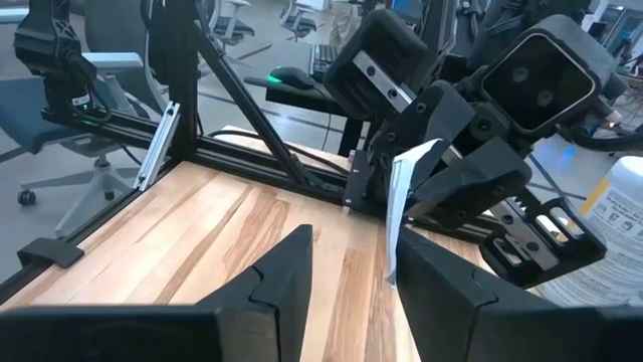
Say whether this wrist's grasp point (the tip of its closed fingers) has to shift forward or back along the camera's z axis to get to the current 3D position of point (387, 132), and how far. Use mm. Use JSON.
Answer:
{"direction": "forward", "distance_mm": 78}

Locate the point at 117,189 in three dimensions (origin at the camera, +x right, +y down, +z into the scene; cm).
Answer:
(-100.3, 3.3, 158.2)

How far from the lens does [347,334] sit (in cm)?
36.6

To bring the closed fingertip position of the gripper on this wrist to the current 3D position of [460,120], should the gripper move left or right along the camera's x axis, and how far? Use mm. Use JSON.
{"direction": "right", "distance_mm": 62}

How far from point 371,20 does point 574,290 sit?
0.47 m

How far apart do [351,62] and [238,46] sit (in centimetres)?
371.6

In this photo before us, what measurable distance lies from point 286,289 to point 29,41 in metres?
0.71

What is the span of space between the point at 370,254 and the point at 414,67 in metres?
0.34

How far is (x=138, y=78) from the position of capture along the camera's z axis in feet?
4.00

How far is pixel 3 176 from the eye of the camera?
1.64m

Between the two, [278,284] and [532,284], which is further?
[532,284]

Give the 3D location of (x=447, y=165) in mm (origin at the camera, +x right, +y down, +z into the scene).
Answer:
(66, -9, 171)

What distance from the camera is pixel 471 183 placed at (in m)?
0.17

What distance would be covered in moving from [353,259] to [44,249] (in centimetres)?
37.4

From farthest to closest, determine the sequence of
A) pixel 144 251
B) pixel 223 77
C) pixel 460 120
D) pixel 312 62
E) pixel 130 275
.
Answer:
pixel 312 62, pixel 223 77, pixel 144 251, pixel 130 275, pixel 460 120

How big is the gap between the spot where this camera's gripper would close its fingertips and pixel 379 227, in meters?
0.44

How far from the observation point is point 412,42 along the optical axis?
19.2 centimetres

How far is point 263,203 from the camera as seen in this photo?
533 mm

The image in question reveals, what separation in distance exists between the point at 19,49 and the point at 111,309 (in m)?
0.73

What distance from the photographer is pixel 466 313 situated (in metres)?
0.06

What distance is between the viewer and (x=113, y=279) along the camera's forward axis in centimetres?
36.4

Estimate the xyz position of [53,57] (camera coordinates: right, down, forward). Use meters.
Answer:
(-0.450, -0.209, 0.540)

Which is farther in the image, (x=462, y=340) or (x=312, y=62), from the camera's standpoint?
(x=312, y=62)

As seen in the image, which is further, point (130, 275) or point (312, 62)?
point (312, 62)

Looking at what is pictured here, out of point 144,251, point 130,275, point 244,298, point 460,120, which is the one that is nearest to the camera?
point 244,298

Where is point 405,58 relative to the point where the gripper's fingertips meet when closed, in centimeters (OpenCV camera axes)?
(4.0, -9.3, 8.7)

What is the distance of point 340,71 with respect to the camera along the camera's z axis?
21.9 centimetres
